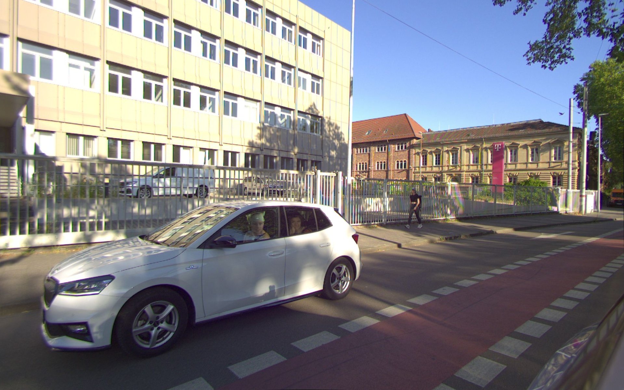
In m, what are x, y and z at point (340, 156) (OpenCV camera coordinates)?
(4.20, -4.31, 41.96)

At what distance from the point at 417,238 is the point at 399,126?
58942mm

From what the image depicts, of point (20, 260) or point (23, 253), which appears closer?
point (20, 260)

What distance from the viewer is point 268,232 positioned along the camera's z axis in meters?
4.29

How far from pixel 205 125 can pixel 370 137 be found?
149 ft

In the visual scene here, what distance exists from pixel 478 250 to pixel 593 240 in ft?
18.2

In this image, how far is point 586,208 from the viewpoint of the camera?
2470 cm

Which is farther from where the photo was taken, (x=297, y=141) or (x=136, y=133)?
(x=297, y=141)

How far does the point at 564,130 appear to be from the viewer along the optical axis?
149ft

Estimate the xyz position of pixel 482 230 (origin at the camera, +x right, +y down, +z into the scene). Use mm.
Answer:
(6939, 1514, 12848)

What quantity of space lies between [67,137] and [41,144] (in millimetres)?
1466

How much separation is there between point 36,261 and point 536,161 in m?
57.3

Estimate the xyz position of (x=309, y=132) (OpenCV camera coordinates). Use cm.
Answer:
(21, -668, 3787)

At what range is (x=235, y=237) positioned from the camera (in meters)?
4.91

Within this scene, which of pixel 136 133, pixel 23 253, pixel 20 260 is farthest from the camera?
pixel 136 133

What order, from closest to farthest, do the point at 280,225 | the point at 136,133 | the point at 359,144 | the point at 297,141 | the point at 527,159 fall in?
the point at 280,225, the point at 136,133, the point at 297,141, the point at 527,159, the point at 359,144

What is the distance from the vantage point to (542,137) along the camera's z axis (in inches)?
1856

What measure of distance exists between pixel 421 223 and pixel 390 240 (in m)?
4.04

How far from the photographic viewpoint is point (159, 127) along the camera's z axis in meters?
25.6

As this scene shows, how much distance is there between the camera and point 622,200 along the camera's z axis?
136ft

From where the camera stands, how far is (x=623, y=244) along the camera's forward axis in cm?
993

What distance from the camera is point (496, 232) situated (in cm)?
1345
